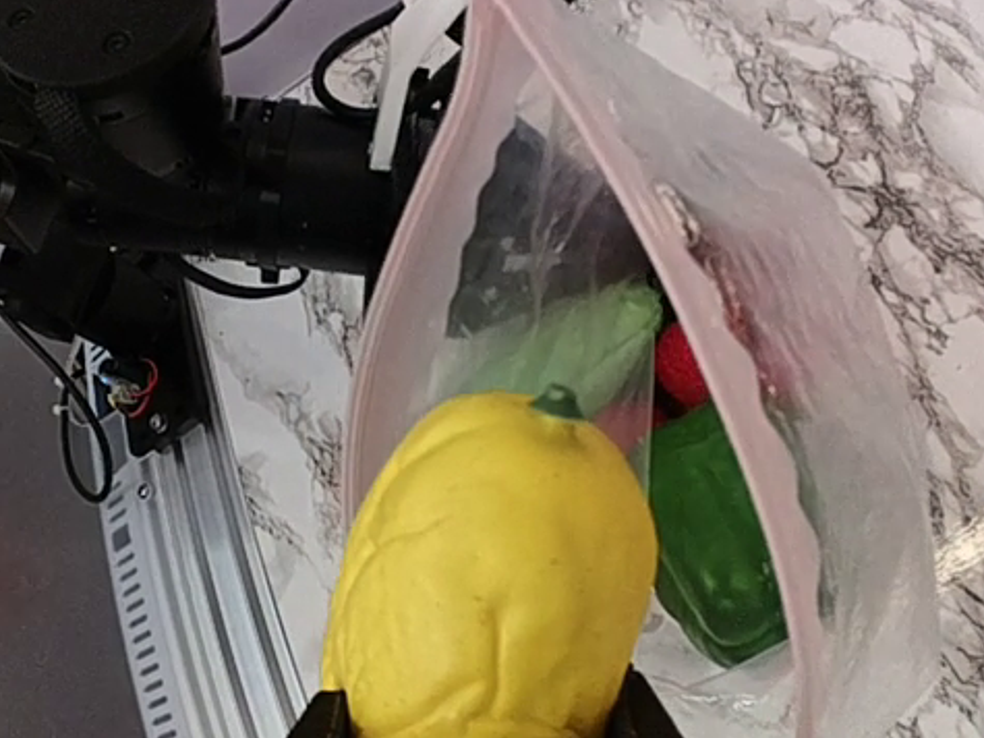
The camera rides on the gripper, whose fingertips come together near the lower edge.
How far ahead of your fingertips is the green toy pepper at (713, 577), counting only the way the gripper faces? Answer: 3.4 inches.
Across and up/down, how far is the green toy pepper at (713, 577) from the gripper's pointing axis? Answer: Right by 3.0 inches, then down by 2.4 inches.
